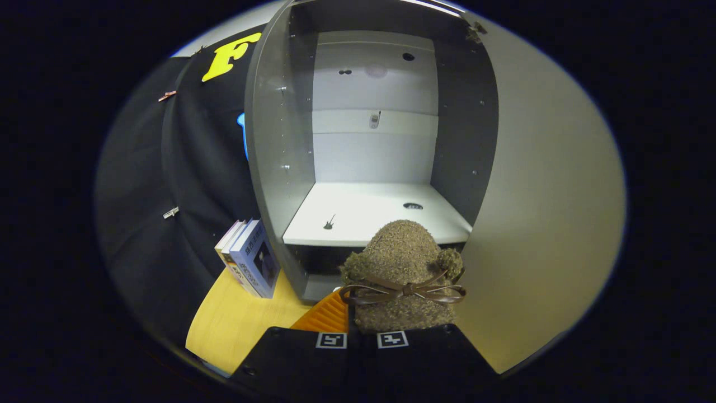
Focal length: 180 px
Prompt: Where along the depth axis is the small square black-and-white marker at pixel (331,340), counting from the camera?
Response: Approx. 61 millimeters

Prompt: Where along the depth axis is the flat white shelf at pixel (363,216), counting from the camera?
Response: Approx. 343 millimeters

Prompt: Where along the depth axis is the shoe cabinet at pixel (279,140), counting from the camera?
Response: Approx. 247 millimeters

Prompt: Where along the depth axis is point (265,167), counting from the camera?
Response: Approx. 213 millimeters

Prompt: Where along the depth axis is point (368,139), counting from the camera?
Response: Approx. 465 millimeters

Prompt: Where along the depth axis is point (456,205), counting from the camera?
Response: Approx. 376 millimeters

